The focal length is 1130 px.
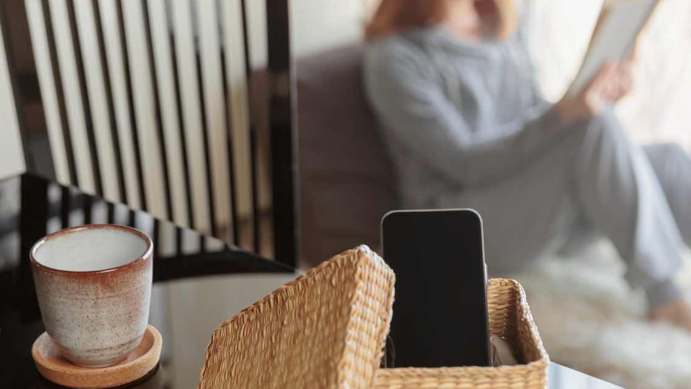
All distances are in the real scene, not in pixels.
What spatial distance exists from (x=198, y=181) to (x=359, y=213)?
0.38 m

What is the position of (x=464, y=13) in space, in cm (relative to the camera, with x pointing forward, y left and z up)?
(252, -27, 40)

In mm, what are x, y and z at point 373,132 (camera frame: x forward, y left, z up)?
(2582, -63, 141)

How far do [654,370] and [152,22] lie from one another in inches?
54.2

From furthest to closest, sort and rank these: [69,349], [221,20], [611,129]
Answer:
[611,129], [221,20], [69,349]

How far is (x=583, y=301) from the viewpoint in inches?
93.0

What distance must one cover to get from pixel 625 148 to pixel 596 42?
0.82ft

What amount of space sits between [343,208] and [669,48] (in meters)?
0.78

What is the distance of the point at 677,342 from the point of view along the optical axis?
2224 mm

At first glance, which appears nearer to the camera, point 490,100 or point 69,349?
point 69,349

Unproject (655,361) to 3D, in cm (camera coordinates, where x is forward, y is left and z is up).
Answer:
(217, -60, -32)

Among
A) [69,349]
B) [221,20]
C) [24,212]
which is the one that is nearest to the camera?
[69,349]

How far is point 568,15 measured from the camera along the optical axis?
8.23 feet

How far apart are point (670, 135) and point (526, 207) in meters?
0.34

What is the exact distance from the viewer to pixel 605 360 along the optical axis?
2.19 m

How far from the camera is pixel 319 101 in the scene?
2539mm

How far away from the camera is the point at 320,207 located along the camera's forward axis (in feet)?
8.32

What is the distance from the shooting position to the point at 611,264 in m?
2.47

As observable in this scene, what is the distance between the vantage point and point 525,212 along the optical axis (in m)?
2.44

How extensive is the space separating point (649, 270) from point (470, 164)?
0.43 metres

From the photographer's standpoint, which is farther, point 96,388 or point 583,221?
point 583,221

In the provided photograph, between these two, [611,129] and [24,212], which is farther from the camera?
[611,129]

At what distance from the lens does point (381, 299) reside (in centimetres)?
65
